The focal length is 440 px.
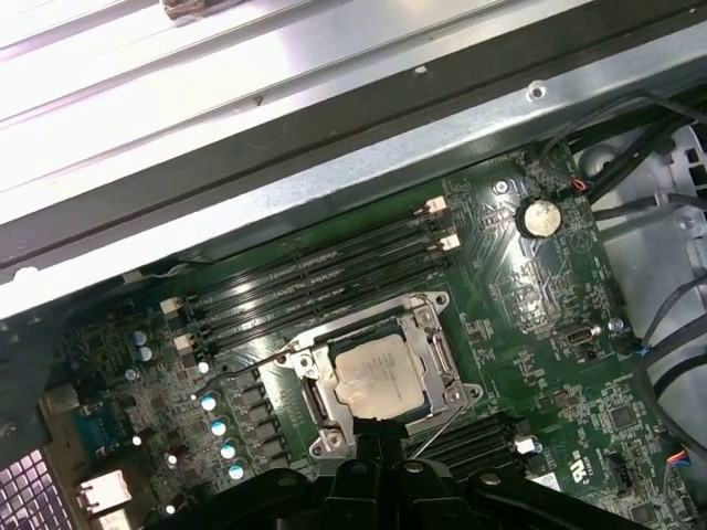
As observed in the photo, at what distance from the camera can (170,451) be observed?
248mm

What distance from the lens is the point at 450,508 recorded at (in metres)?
0.093

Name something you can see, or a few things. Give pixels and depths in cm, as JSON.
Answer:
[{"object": "cpu", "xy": [377, 374], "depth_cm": 23.9}]

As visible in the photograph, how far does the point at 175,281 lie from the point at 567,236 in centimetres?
22.2

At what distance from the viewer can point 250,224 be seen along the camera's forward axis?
9.7cm

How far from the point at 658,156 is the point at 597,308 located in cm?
10.2

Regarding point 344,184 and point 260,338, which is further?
point 260,338

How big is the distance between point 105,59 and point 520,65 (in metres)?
0.268

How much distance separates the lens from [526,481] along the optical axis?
0.105m

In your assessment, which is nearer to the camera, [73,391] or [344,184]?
[344,184]

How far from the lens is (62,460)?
0.723 ft

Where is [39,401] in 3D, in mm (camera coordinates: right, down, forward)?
(-144, 60, 198)

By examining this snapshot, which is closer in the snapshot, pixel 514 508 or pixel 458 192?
pixel 514 508

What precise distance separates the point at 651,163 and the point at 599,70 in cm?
21.1

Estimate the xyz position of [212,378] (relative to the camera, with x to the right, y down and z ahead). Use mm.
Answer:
(-80, 61, 247)

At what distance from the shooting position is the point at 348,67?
0.265 meters

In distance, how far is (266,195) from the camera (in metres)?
0.094

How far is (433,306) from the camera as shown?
0.243m
